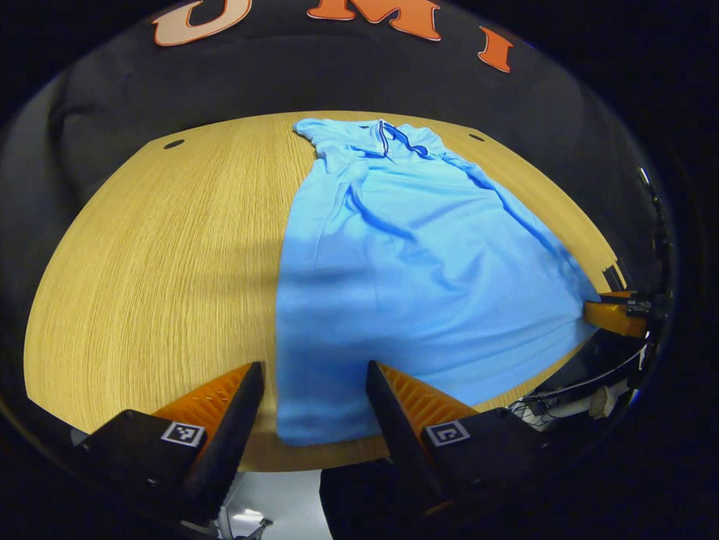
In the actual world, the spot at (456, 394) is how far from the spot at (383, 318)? 8.5 centimeters
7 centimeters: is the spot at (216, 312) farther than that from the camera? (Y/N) Y
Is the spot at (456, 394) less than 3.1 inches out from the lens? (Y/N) N
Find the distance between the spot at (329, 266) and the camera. 18.9 centimeters
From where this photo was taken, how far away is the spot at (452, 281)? 19.7 centimeters
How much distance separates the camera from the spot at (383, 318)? 16.9 centimeters
